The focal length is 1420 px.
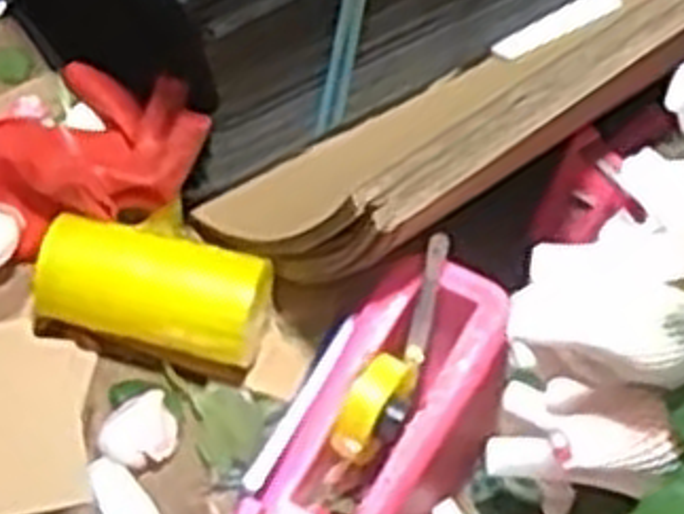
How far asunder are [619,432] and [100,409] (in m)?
0.34

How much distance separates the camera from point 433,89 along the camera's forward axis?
2.994 feet

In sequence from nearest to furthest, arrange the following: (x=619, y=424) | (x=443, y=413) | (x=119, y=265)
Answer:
(x=619, y=424) < (x=443, y=413) < (x=119, y=265)

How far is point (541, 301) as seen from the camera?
20.31 inches

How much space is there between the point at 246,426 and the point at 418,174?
178 mm

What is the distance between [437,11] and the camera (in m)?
0.86

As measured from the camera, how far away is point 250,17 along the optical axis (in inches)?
29.45

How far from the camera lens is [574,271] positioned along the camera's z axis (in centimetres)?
53.2

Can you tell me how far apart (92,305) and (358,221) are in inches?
7.12

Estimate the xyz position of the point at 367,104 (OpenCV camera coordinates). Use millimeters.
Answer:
(15, -94, 889)

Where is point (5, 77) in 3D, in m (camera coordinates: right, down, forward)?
(-0.218, -0.117, 0.914)

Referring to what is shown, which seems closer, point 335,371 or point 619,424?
point 619,424

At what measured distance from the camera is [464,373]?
686 millimetres

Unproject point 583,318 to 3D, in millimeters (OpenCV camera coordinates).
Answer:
(84, 22, 504)

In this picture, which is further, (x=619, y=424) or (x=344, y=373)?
(x=344, y=373)

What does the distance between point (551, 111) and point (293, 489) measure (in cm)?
22.0

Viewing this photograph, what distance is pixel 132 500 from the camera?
72.7 centimetres

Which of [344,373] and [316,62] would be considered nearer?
[344,373]

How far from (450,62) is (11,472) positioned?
1.332ft

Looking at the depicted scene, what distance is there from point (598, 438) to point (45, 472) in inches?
10.55

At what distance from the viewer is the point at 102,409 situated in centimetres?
76.5

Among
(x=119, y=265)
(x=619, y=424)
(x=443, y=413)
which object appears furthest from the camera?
(x=119, y=265)

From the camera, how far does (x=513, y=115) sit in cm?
68.9
